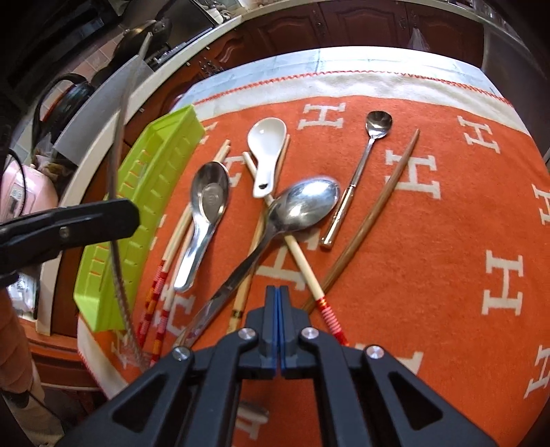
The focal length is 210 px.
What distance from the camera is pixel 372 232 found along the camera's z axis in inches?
5.14

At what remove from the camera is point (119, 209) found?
7.9 centimetres

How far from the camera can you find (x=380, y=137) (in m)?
0.153

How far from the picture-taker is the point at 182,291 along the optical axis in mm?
128

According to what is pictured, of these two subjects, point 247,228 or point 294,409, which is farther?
point 247,228

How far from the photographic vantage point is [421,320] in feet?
0.321

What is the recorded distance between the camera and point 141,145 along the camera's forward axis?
0.264 m

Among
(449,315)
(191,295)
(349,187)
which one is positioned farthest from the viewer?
(191,295)

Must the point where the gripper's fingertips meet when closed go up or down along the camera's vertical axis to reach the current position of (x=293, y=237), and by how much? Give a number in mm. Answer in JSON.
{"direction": "up", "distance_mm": 36}

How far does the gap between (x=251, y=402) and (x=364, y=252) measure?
130 mm

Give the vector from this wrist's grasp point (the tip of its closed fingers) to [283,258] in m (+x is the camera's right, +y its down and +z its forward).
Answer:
(0.004, -0.021, 0.018)

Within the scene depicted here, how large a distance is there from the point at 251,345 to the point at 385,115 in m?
0.203

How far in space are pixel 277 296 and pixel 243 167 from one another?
0.137 m

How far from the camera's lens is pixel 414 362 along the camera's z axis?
0.089 metres

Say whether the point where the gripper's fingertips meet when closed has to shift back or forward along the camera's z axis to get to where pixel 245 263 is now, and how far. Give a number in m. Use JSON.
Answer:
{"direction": "forward", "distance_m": 0.019}

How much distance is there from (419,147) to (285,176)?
0.405 feet

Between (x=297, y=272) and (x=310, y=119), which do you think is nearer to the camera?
(x=297, y=272)

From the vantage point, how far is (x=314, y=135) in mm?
180

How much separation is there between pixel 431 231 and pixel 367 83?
0.197 m

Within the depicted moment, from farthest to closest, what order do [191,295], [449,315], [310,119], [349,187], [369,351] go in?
[310,119], [191,295], [349,187], [449,315], [369,351]

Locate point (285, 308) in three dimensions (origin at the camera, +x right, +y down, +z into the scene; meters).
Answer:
(0.005, 0.034, 0.096)

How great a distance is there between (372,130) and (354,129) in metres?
0.018

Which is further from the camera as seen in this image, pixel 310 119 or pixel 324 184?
pixel 310 119

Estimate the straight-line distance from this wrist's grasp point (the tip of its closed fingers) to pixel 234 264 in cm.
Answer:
4.8

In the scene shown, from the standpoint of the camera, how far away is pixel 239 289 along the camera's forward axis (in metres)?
0.145

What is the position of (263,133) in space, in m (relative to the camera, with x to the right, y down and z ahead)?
(-0.012, -0.105, 0.195)

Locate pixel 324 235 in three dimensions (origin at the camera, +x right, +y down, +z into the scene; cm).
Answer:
(3.2, -0.1, 13.9)
